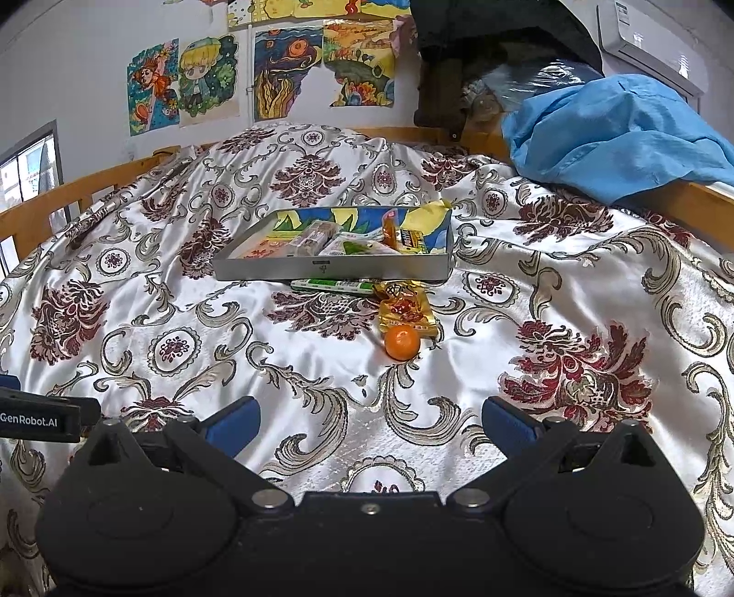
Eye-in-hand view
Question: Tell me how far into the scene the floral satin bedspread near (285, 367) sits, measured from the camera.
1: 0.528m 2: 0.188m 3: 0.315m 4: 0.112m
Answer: 3

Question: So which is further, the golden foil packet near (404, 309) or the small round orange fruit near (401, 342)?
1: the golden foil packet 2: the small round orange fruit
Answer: 1

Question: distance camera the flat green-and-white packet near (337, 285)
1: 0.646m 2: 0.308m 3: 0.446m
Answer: 3

